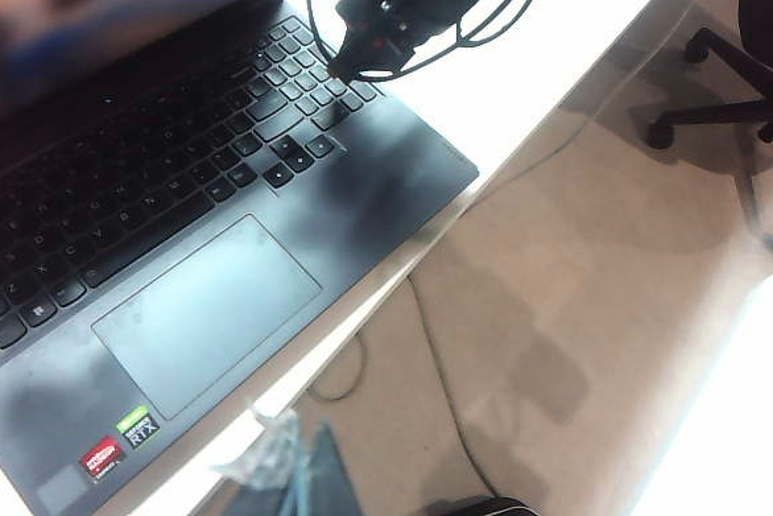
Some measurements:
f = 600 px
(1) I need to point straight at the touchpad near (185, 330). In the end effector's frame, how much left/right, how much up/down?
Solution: 10.1 cm left, then 16.9 cm down.
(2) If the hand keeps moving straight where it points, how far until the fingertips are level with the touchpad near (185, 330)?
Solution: Roughly 21.8 cm.
